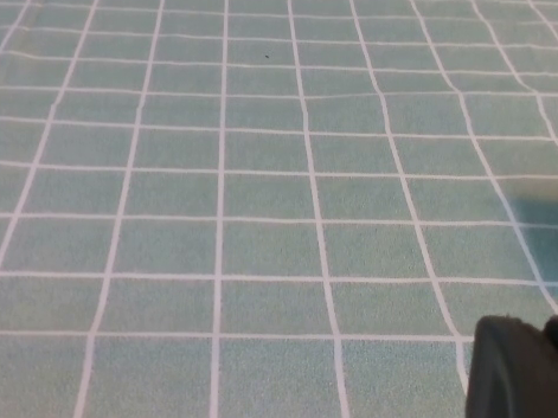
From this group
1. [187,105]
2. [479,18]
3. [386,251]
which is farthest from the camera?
[479,18]

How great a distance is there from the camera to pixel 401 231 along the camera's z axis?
0.349 meters

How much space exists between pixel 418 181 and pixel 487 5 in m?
0.256

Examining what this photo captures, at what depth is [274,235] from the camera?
1.120ft

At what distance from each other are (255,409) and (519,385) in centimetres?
18.6

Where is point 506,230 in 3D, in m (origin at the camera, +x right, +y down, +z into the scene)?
(0.111, 0.010, 0.354)

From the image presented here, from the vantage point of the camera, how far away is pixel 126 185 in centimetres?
36.6

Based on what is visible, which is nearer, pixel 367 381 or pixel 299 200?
pixel 367 381

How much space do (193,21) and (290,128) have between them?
154 mm

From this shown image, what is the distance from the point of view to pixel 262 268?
0.323m

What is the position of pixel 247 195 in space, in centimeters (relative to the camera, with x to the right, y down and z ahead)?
(-1.6, -0.7, 36.4)

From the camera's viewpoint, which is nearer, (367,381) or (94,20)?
(367,381)

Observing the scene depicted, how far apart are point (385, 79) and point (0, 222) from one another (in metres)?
0.257

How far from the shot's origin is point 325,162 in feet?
1.286

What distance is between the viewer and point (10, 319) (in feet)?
0.954

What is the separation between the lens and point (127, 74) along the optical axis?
1.499 ft

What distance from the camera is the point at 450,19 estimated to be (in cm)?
55.0

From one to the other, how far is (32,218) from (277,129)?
14.8cm

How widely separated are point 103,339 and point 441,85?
28.4 cm

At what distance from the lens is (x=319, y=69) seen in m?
0.476

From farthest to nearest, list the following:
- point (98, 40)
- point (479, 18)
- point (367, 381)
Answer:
point (479, 18)
point (98, 40)
point (367, 381)

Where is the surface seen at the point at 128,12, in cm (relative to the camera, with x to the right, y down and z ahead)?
(-11.1, -14.5, 52.9)

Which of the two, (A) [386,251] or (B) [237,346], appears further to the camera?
(A) [386,251]
